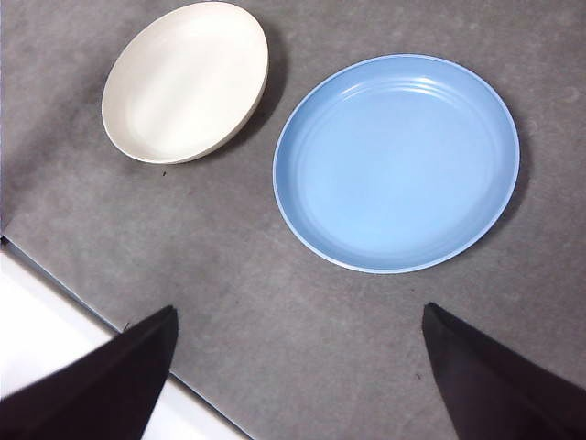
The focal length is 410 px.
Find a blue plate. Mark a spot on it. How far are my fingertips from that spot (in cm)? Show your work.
Where the fingertips would meet: pixel (303, 318), depth ≈ 12.3 cm
Blue plate: pixel (396, 167), depth ≈ 36.0 cm
Ahead = object depth − fingertip depth = 36.0 − 12.3 = 23.7 cm
Right of the fingertips ≈ 8.2 cm
Down from the fingertips ≈ -7.5 cm
Total distance = √(ahead² + right² + down²) = √(23.7² + 8.2² + (-7.5)²) = 26.2 cm
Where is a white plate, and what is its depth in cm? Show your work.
Position in the image: (186, 82)
Edges: (120, 150), (253, 17)
Size in the image = √((253 − 120)² + (150 − 17)²) = 188 px
True size ≈ 19.7 cm
Distance from the camera = focal length × true size / size in the image = 410 × 19.7 / 188 = 43.0 cm
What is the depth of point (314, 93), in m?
0.383
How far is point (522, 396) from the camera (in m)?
0.076
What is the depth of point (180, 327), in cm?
37.2
